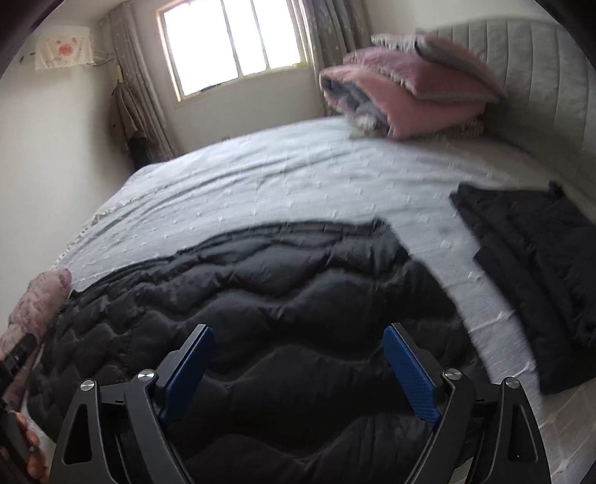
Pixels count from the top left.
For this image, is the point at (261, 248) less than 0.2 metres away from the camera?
No.
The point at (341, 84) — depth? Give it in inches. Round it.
Approximately 38 inches.
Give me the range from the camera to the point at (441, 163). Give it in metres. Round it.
About 0.51 metres from the camera.
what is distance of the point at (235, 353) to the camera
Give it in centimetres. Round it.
Around 17 centimetres.
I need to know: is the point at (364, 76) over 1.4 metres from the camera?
No.
